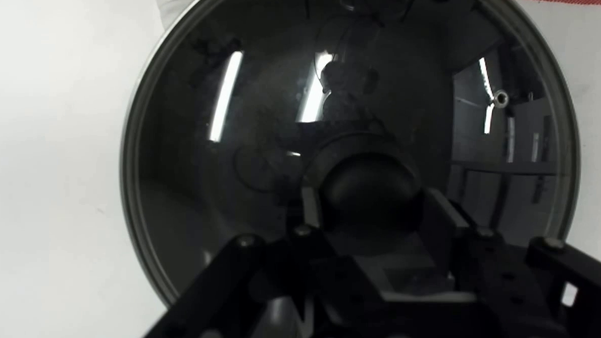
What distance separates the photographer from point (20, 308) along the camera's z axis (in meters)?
0.36

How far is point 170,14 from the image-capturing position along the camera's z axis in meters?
0.31

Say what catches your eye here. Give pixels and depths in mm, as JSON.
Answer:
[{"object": "black knob", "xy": [369, 185], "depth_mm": 162}]

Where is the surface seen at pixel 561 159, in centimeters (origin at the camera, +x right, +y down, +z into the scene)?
(15.0, -0.5, 21.3)

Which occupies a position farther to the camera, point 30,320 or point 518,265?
point 30,320

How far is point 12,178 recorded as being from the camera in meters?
0.34

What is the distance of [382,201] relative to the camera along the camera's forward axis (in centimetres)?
16.3

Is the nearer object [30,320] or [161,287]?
[161,287]

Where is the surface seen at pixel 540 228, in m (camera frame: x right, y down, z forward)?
(0.142, 0.035, 0.220)

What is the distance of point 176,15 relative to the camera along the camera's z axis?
310mm

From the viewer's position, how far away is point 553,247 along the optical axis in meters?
0.12

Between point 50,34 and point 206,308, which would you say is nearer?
point 206,308

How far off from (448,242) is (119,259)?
31.7cm

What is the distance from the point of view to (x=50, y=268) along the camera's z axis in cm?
35.1

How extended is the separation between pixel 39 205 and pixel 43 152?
0.05 metres

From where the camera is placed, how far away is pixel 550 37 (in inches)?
11.76

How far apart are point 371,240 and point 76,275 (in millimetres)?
316

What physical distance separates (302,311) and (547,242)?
82mm
